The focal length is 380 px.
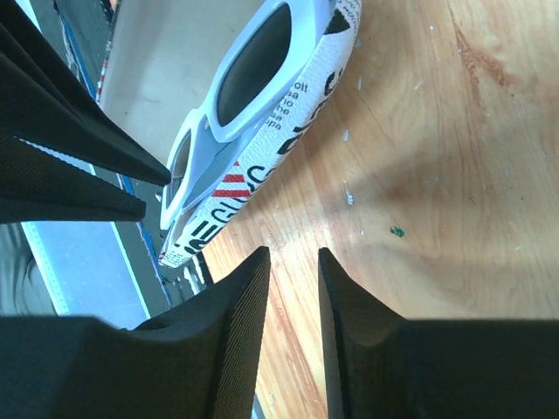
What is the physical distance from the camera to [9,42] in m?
0.10

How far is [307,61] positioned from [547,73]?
0.219 feet

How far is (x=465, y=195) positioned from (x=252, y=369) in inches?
3.52

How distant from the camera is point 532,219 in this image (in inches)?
4.35

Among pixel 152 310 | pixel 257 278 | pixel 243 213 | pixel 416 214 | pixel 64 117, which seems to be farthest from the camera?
pixel 152 310

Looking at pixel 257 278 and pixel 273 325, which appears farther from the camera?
pixel 273 325

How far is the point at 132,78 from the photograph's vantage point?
0.675 ft

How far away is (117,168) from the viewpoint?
114mm

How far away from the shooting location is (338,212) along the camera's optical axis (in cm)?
16.6

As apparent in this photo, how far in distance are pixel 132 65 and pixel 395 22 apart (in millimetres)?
141

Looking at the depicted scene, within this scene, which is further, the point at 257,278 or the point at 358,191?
the point at 358,191

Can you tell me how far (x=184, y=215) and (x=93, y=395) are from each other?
127mm

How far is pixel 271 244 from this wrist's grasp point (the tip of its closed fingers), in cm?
5.9

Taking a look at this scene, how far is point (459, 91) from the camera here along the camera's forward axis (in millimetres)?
116

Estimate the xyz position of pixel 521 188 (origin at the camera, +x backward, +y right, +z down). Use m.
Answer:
(-0.111, 0.075, -0.006)

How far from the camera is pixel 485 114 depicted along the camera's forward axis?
0.11 m

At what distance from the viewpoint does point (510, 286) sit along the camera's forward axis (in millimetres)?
121

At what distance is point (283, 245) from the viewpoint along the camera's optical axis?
0.655ft

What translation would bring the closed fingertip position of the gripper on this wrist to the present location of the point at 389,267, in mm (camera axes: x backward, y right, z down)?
(-5, 41, 6)

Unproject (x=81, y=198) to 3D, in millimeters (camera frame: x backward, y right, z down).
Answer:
(-116, -59, -3)

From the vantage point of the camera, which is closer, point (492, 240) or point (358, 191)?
point (492, 240)

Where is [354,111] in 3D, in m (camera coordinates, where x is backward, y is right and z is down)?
(-0.146, 0.030, -0.039)

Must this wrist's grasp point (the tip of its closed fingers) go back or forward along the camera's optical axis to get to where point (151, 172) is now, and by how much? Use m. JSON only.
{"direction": "back", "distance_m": 0.024}

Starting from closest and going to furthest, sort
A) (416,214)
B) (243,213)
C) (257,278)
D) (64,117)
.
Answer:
(64,117) → (257,278) → (416,214) → (243,213)

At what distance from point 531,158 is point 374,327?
7.6 cm

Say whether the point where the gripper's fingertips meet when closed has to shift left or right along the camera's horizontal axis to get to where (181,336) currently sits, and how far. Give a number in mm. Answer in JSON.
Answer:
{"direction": "left", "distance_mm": 21}
